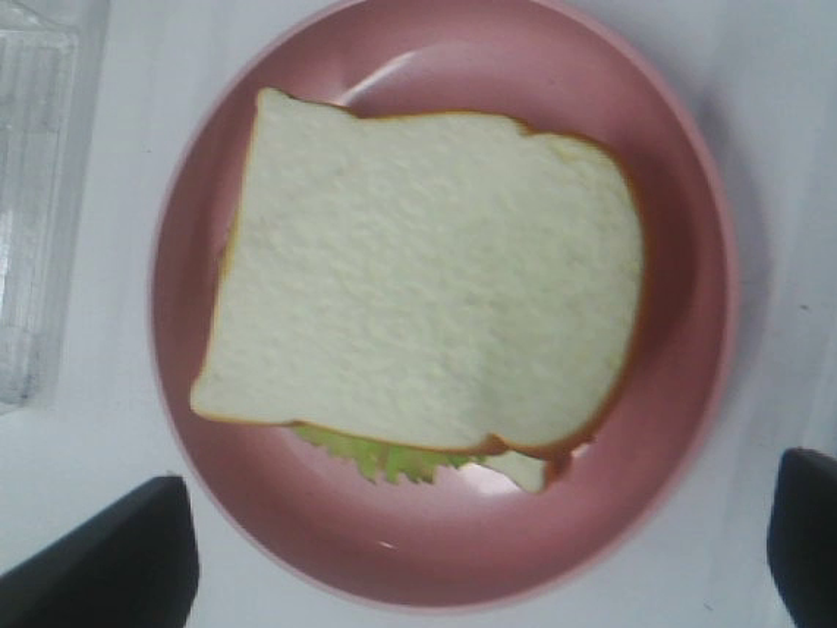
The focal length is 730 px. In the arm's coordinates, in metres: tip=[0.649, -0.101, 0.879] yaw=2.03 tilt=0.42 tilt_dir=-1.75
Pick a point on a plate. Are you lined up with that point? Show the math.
Plate: pixel (676, 442)
Where the gripper would land: (573, 398)
Error right in the picture ≈ 0.028 m
Error up in the picture ≈ -0.015 m
Picture right, in the arm's axes = (cos(yaw), sin(yaw)) = (cos(2.03), sin(2.03)) = (-0.443, 0.896)
Picture up, in the arm's axes = (-sin(yaw), cos(yaw)) = (-0.896, -0.443)
Move = error right × picture right + error up × picture up = 0.028 × (-0.443, 0.896) + (-0.015) × (-0.896, -0.443) = (0.001, 0.032) m
Goal = tip + move = (0.649, -0.101) + (0.001, 0.032) = (0.650, -0.069) m
Distance to move = √(0.001² + 0.032²) = 0.032 m
Lined up (within 0.02 m)? 0.032 ≥ 0.02, so no
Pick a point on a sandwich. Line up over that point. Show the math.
Sandwich: pixel (425, 280)
Where the gripper would land: (573, 398)
Error right in the picture ≈ -0.046 m
Error up in the picture ≈ 0.032 m
Picture right, in the arm's axes = (cos(yaw), sin(yaw)) = (cos(2.03), sin(2.03)) = (-0.443, 0.896)
Picture up, in the arm's axes = (-sin(yaw), cos(yaw)) = (-0.896, -0.443)
Move = error right × picture right + error up × picture up = -0.046 × (-0.443, 0.896) + 0.032 × (-0.896, -0.443) = (-0.008, -0.055) m
Goal = tip + move = (0.649, -0.101) + (-0.008, -0.055) = (0.641, -0.156) m
Distance to move = √((-0.008)² + (-0.055)²) = 0.056 m
Lined up before moving (within 0.02 m)? 0.056 ≥ 0.02, so no
